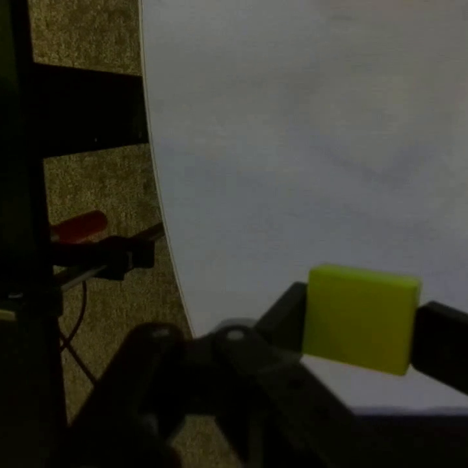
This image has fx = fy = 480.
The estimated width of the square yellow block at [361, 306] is three centimetres.
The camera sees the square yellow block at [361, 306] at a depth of fourteen centimetres.
